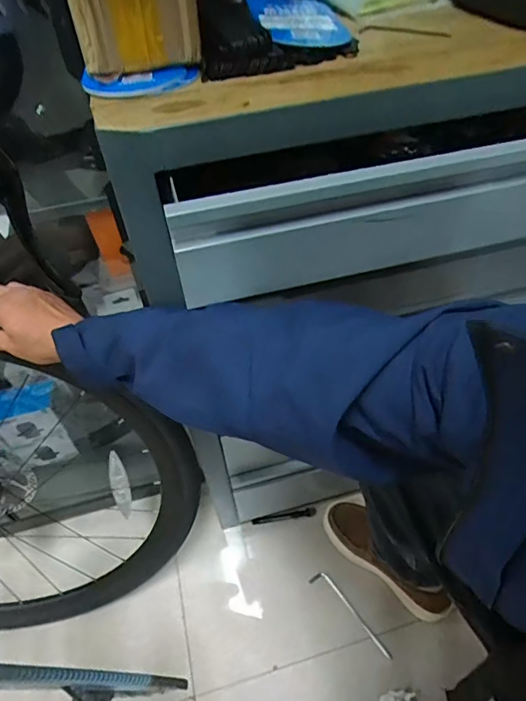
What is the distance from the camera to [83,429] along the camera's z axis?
105.3 centimetres

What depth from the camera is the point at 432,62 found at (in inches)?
16.63

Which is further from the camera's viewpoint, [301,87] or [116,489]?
[116,489]

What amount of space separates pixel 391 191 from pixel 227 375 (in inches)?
8.88

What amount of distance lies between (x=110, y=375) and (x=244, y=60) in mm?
332

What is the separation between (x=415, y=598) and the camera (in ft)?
2.757

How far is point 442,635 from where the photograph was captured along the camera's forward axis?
0.842 m

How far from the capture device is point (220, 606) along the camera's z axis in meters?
0.955

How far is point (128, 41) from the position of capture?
1.277 feet

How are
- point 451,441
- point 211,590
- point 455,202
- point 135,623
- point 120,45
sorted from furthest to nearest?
point 211,590 → point 135,623 → point 455,202 → point 120,45 → point 451,441

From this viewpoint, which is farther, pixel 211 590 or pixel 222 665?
pixel 211 590

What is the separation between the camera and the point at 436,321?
325 mm

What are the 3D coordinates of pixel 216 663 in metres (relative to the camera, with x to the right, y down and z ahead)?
(-0.084, 0.570, 0.876)

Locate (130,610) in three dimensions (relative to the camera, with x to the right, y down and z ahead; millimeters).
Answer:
(-245, 478, 884)

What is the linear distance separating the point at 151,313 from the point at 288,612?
0.733 m

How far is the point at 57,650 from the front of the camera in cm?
88.7

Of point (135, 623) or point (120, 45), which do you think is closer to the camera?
point (120, 45)

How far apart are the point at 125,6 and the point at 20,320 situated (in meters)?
0.329

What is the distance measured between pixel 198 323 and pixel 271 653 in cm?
74.5

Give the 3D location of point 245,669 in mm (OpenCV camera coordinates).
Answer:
(-32, 580, 874)

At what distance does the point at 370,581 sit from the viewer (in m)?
0.920

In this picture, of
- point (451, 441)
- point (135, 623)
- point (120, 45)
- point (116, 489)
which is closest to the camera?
point (451, 441)

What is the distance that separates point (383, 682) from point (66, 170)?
0.957 meters
